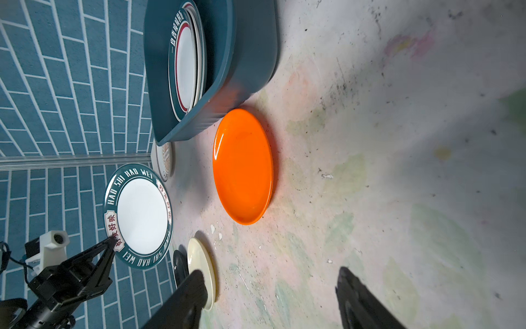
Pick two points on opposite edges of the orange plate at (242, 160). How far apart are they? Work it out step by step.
Actual size ~ 14.8 cm
Edges: (237, 109), (248, 224)
Apparent size = sqrt((248 - 237)**2 + (224 - 109)**2) = 116 px
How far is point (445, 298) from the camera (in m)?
0.121
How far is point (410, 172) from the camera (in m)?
0.129
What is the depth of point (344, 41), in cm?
15.4
